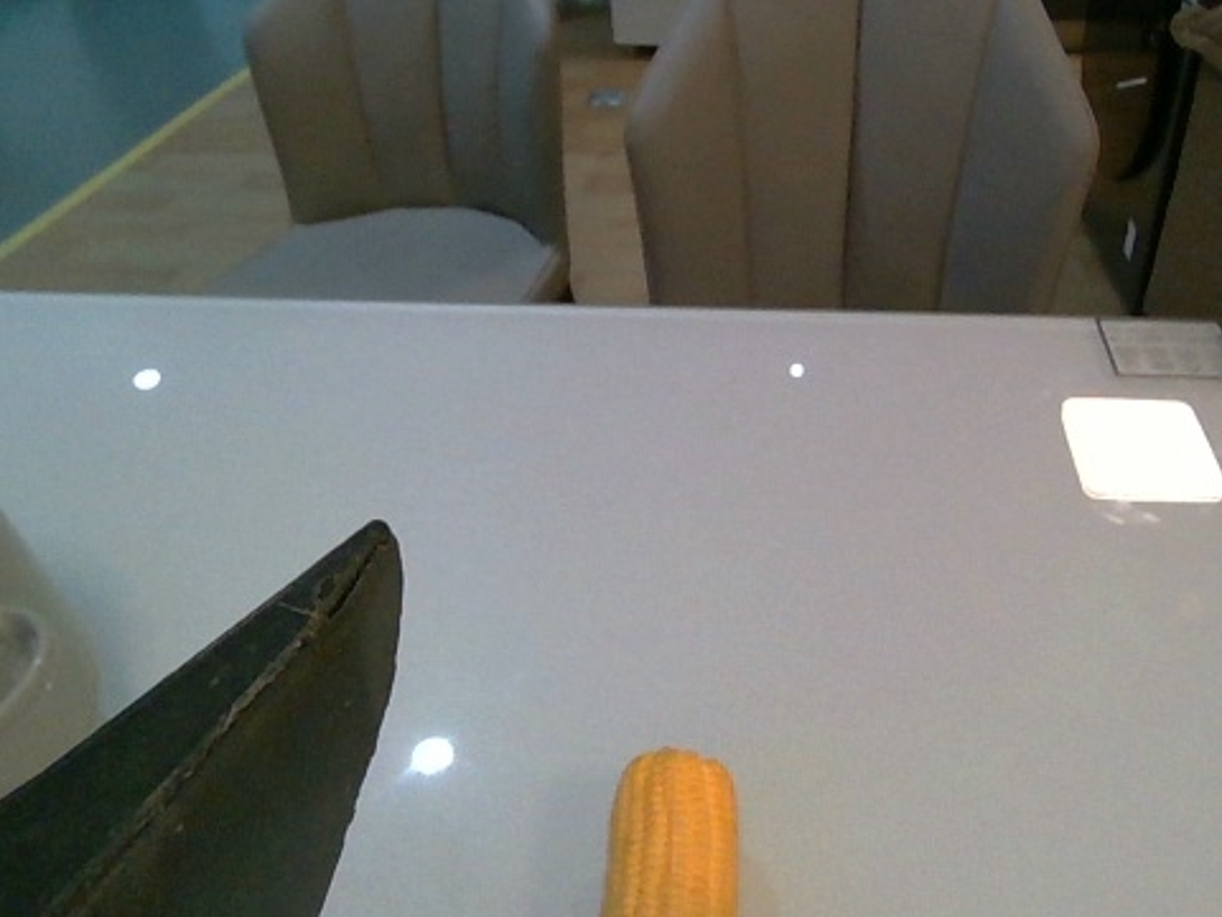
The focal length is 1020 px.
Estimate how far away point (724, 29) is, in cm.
101.1
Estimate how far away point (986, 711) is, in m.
0.494
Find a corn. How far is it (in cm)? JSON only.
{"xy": [673, 824], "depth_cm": 36.0}
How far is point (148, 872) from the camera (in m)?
0.063
